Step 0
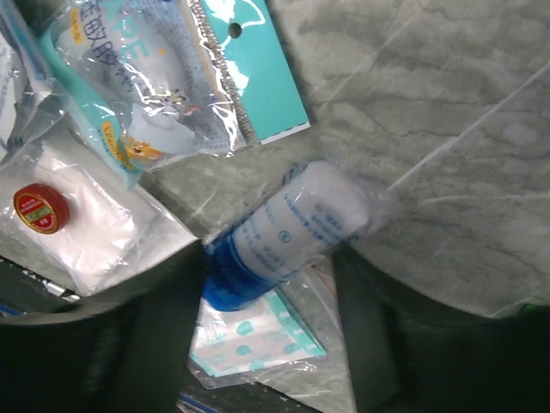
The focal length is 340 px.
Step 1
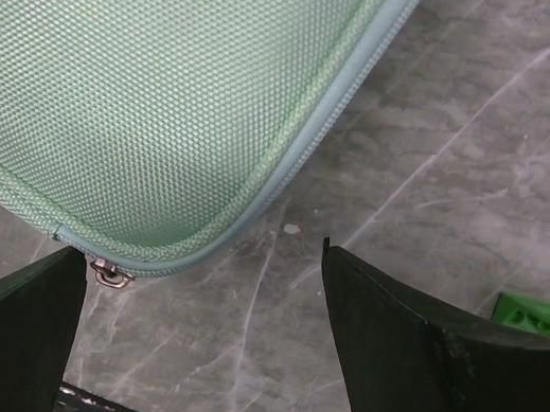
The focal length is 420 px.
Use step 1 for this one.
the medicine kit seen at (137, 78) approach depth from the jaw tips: 1.6 cm
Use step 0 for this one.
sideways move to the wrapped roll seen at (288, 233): Right: 0.8 cm
